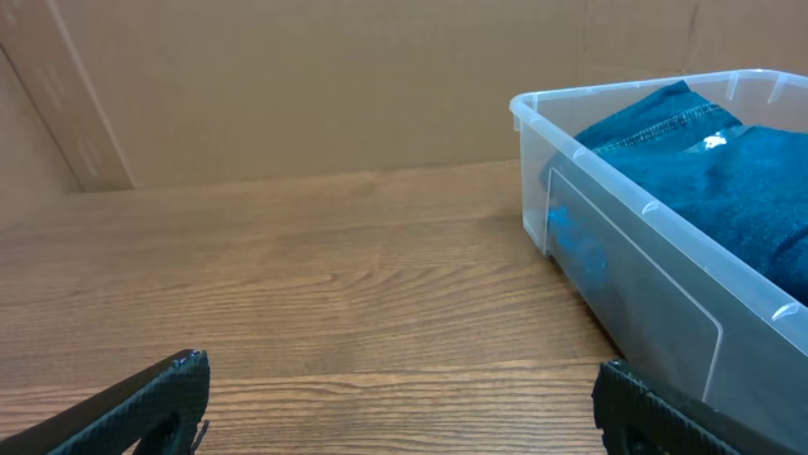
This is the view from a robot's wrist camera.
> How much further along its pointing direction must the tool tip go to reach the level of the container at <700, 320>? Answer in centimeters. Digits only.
9
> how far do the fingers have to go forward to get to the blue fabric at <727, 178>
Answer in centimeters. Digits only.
20
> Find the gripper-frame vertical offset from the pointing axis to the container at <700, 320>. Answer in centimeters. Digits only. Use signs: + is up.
-5
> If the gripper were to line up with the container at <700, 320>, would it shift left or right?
right
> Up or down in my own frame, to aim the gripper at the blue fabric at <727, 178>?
down
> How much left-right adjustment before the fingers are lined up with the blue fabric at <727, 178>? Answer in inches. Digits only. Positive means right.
9
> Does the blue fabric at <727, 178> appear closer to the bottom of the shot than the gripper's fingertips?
no
